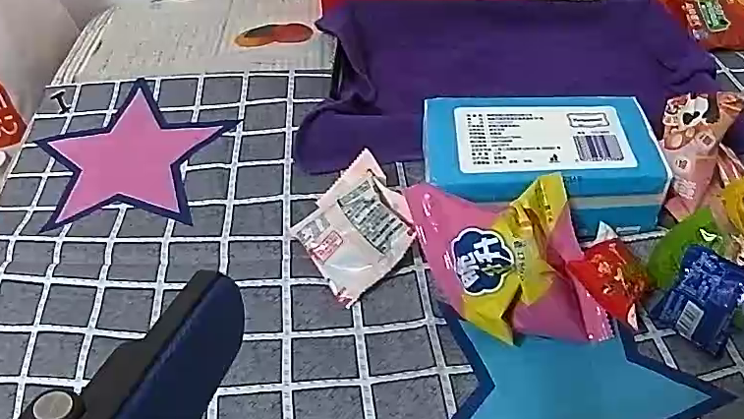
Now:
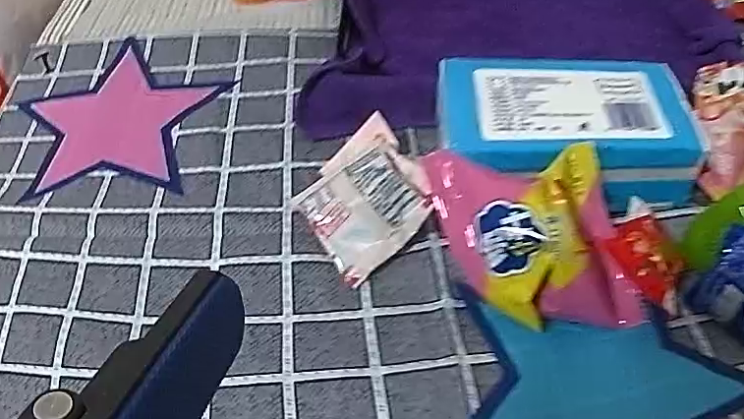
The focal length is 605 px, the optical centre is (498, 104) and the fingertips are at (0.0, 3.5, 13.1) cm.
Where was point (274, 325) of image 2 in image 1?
[274, 341]
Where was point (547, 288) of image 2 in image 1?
[518, 306]
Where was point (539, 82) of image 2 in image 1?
[514, 118]
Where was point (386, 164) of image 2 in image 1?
[375, 196]
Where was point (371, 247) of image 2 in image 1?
[361, 271]
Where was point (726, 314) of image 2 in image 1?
[689, 328]
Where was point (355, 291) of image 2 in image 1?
[347, 311]
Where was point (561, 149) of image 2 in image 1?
[532, 180]
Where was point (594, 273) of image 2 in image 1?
[563, 292]
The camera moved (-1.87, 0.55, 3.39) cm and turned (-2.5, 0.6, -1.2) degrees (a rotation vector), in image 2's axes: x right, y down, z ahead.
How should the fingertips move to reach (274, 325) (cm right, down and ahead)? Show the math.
In image 1: (274, 341)
Lens distortion: too large to triangulate
Depth by eye: about 28.1 cm
Right of the camera: about -11.5 cm
Down from the camera: about 11.4 cm
From the fingertips = (right, down, depth) - fingertips = (-11.5, 11.4, 28.1) - (0.0, 3.5, 13.1) = (-11.5, 7.9, 15.0) cm
Between the fingers? no
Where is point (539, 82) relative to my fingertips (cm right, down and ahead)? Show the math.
In image 1: (514, 118)
Lens distortion: small
Corrected for the turn = (514, 118) rotated by (2.5, -0.6, 1.2) degrees = (508, 92)
Shift in x = 508 - 539 = -31 px
Pixels from centre = 508 - 498 = 10 px
Depth = (focal length * move right - pixels from centre * move ahead) / shift = (605 * (-1.87) - 10 * 3.39) / (-31) = (-1131.35 - 33.9) / (-31) = -1165.25 / (-31) = 37.6 cm
Right of the camera = (x - centre x) * depth / focal length = (539 - 498) * 37.6 / 605 = 2.5 cm
Down from the camera = (y - centre y) * depth / focal length = (82 - 104) * 37.6 / 605 = -1.4 cm
From the fingertips = (right, down, depth) - fingertips = (2.5, -1.4, 37.6) - (0.0, 3.5, 13.1) = (2.5, -4.9, 24.5) cm
Between the fingers? no
